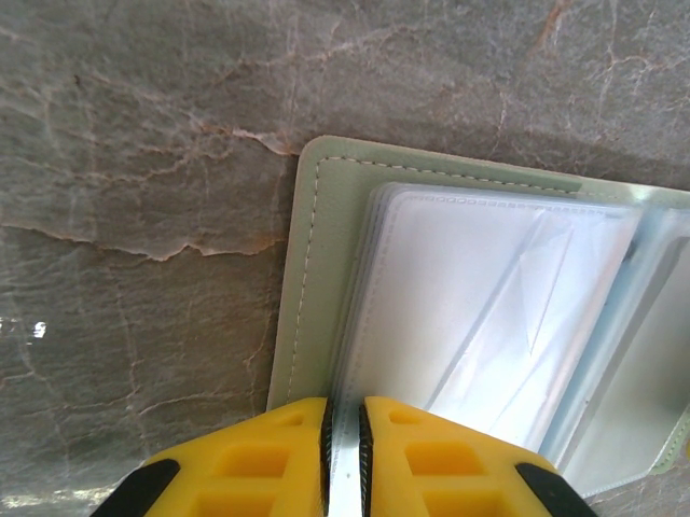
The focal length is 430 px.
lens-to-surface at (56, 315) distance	2.8 in
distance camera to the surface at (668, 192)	4.3 in
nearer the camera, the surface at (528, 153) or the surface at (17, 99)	the surface at (17, 99)
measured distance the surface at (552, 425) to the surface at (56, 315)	4.8 in
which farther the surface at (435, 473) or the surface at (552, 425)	the surface at (552, 425)
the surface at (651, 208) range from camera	4.2 in
